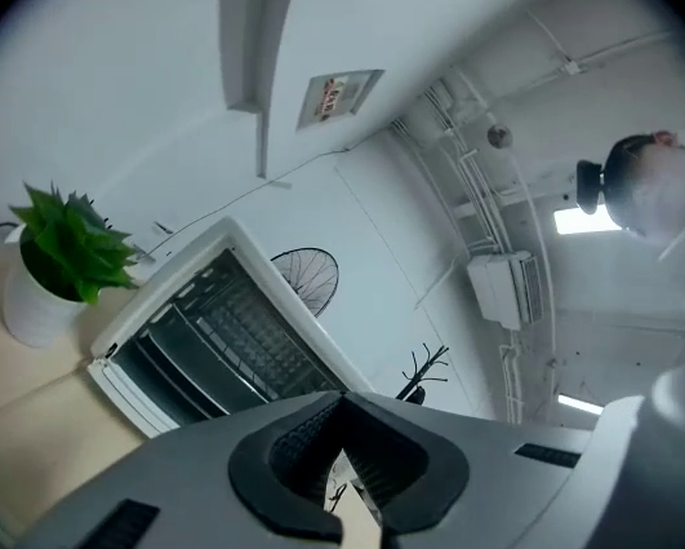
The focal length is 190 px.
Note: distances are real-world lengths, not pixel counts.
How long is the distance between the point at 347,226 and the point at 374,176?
2.142ft

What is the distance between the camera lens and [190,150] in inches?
28.57

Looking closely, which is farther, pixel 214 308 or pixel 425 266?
pixel 425 266

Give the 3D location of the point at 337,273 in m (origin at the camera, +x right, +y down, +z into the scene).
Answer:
(-0.034, -0.009, 1.293)

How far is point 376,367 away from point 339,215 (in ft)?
4.952

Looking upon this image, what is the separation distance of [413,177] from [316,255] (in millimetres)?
1600

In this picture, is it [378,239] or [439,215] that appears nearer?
[378,239]

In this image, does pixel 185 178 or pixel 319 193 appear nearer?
pixel 185 178

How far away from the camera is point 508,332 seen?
2.133 m

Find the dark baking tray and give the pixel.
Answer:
(181, 375)

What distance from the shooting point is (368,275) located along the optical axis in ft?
5.942

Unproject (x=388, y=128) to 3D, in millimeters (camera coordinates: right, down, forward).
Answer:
(526, -1684, 1952)

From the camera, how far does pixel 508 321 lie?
1.912 m

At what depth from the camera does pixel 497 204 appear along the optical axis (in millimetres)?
1687

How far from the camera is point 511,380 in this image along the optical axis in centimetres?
214.4

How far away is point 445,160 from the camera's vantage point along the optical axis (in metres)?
1.821

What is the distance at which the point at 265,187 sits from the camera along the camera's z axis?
58.54 inches

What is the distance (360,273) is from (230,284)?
143.9cm
